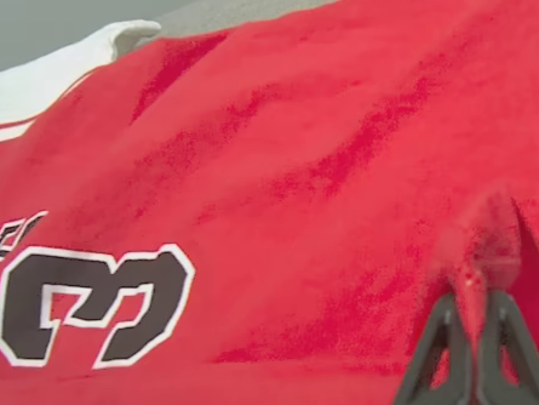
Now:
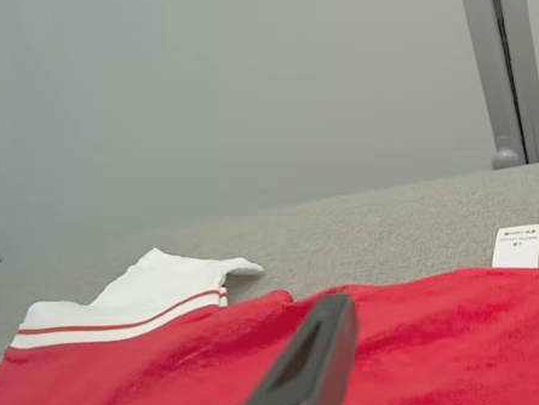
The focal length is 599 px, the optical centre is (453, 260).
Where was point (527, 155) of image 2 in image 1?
out of view
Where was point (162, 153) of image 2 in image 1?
out of view
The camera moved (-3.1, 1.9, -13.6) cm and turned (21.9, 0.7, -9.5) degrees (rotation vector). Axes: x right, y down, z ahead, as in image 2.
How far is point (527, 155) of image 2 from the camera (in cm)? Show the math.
Match in image 1: out of view, so can't triangulate
Depth ≈ 84.8 cm
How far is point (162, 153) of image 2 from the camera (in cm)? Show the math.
Match in image 1: out of view, so can't triangulate
Depth ≈ 92.2 cm
